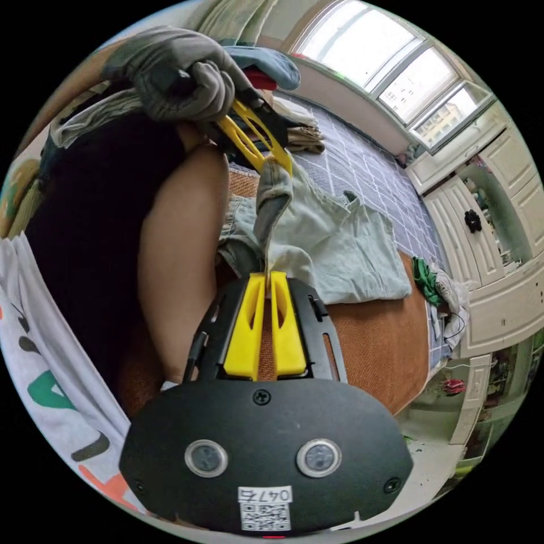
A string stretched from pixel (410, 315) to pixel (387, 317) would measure 21.0 cm.
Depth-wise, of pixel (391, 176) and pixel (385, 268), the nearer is pixel (385, 268).
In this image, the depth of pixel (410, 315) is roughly 52.2 cm.
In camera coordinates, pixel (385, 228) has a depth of 55.9 cm.
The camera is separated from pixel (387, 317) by 45.6 cm.
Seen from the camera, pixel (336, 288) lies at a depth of 35.8 cm.
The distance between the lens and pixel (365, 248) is 45.2 cm.
